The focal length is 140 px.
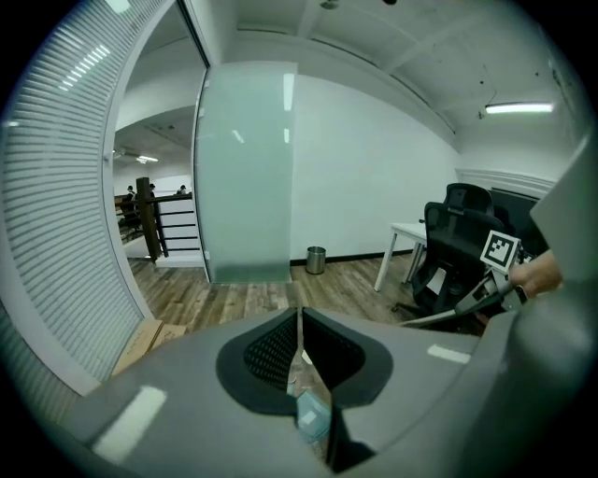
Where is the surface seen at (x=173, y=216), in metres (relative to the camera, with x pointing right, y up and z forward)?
(-1.715, 0.314, 1.543)

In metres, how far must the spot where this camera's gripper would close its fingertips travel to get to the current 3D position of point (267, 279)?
1.502

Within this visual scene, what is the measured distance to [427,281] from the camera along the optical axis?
0.711 metres

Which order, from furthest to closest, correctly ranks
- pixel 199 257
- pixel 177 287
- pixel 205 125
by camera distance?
pixel 199 257, pixel 177 287, pixel 205 125

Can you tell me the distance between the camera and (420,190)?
197.4 centimetres

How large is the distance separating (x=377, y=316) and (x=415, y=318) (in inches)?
15.33

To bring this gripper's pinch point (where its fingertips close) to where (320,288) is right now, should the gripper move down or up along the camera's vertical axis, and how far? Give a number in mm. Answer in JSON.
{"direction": "down", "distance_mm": 486}

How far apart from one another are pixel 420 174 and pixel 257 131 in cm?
265.4

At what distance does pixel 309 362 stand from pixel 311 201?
1.556m

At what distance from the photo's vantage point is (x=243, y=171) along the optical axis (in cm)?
117.5

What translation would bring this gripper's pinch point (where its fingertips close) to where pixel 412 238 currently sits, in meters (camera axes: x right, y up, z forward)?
(0.929, 0.057, 0.860)

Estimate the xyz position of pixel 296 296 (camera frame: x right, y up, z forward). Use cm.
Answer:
(-1.7, -57.1, 133.1)

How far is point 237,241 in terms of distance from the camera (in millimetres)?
1350

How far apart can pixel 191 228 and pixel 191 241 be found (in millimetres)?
192

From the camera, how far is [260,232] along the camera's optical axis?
137.7cm

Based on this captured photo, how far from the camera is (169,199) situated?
4.759ft

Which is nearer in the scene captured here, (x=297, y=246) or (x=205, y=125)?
(x=205, y=125)

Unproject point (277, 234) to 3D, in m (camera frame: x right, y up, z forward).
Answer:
(-0.209, 0.042, 1.425)

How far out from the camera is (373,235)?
202.1cm

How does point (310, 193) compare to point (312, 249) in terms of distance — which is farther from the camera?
point (312, 249)

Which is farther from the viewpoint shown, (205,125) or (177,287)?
(177,287)

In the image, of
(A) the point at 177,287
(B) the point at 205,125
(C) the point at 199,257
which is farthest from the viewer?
(C) the point at 199,257

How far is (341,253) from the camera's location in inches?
78.76

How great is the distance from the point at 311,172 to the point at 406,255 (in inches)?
92.04

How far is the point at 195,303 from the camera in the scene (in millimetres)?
1082

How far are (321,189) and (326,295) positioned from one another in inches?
47.71

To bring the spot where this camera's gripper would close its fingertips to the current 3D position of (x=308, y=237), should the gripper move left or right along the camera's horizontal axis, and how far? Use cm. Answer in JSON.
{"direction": "right", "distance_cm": 12.6}
